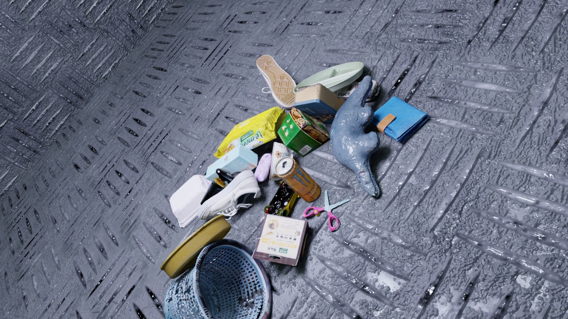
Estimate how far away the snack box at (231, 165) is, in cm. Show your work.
Edges: (206, 171), (257, 156)
Real size parallel to the image plane ≈ 17.1 cm
Size in pixels = √((257 - 206)² + (171 - 156)²) = 53 px
Focal length ≈ 410 px
Distance = focal length · real size / size in pixels = 410 · 17.1 / 53 = 132.3 cm
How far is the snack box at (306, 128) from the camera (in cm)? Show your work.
Edges: (286, 115), (327, 140)
Real size parallel to the image plane ≈ 14.2 cm
Size in pixels = √((327 - 286)² + (140 - 115)²) = 48 px
Distance = focal length · real size / size in pixels = 410 · 14.2 / 48 = 121.3 cm
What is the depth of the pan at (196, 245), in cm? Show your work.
Edges: (165, 273), (225, 219)
Real size parallel to the image plane ≈ 21.4 cm
Size in pixels = √((225 - 165)² + (273 - 219)²) = 81 px
Distance = focal length · real size / size in pixels = 410 · 21.4 / 81 = 108.3 cm
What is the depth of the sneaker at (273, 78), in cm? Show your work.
Edges: (256, 62), (294, 101)
Real size parallel to the image plane ≈ 19.4 cm
Size in pixels = √((294 - 256)² + (101 - 62)²) = 54 px
Distance = focal length · real size / size in pixels = 410 · 19.4 / 54 = 147.3 cm
